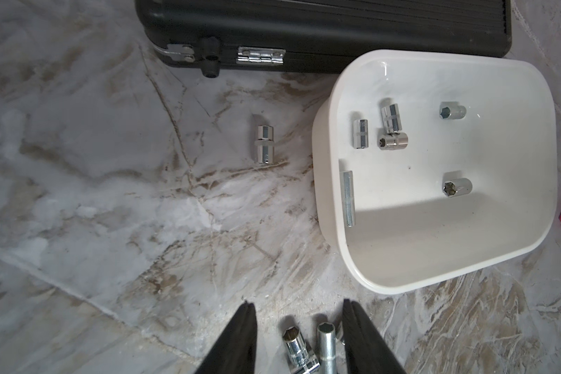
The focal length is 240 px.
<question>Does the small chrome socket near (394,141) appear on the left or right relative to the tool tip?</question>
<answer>right</answer>
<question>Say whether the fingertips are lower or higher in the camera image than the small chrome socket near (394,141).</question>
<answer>lower</answer>
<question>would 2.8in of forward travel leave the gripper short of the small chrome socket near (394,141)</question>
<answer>yes</answer>
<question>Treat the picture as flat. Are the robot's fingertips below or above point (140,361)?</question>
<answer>above</answer>
